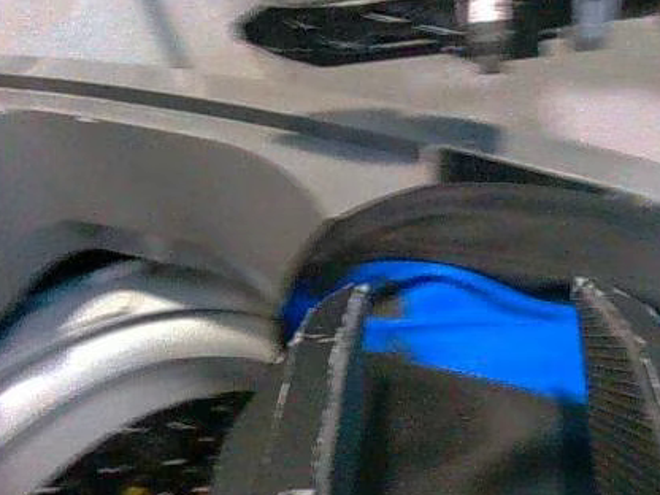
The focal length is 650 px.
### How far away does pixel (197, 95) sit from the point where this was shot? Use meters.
Pixel (197, 95) sits about 0.271 m away.

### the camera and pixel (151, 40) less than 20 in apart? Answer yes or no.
no

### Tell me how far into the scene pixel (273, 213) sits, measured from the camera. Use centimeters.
That's 26.2 cm.

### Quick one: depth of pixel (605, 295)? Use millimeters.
Close to 98 mm.

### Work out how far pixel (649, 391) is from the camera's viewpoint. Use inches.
The depth is 3.0 in.

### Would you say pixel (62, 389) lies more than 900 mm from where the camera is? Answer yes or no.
no

